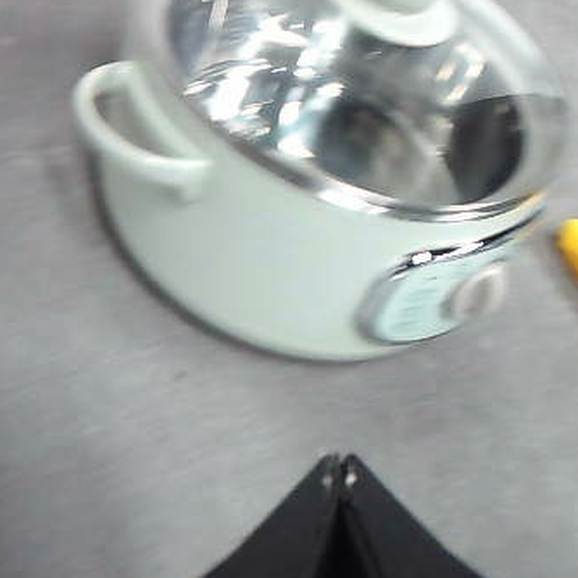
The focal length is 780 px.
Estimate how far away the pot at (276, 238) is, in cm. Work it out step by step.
Actual size ~ 21.5 cm
Edges: (126, 35), (522, 233)
Apparent size = sqrt((522 - 126)**2 + (233 - 35)**2) = 443 px
Depth = focal length * actual size / apparent size = 780 * 21.5 / 443 = 37.9 cm
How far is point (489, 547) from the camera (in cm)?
42.4
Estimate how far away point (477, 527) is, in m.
0.429
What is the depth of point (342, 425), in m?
0.440
